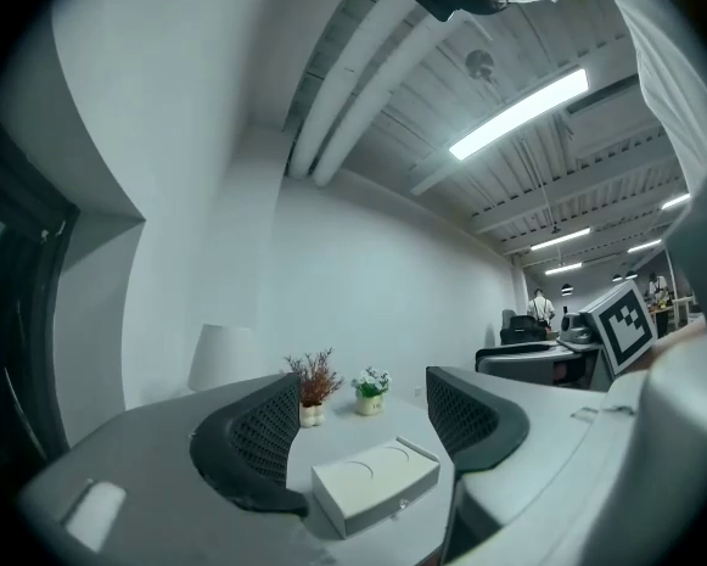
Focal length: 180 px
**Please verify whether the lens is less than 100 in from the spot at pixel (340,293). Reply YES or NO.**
YES

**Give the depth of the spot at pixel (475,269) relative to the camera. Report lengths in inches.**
103.9 in

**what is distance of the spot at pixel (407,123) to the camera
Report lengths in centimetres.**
132.4 cm

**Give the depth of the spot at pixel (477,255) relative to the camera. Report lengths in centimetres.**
276.9 cm

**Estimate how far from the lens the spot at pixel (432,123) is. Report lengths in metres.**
1.283 m

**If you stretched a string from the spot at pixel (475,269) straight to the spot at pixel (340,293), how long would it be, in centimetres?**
242.1 cm

